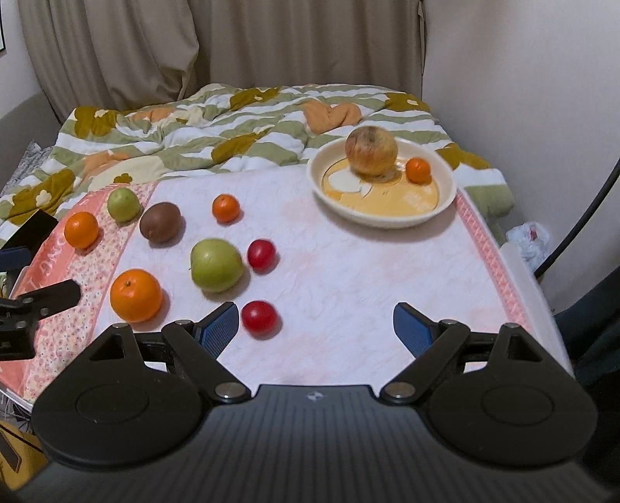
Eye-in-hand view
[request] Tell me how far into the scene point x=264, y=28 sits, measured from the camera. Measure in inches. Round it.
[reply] 44 inches
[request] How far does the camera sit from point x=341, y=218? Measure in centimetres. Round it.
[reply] 36 centimetres
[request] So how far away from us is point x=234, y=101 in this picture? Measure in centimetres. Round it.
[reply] 112 centimetres
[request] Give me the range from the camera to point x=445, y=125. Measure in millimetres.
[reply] 1133 millimetres
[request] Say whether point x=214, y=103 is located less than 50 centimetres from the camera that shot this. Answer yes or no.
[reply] no
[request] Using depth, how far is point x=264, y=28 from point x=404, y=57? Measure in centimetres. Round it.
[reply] 73 centimetres
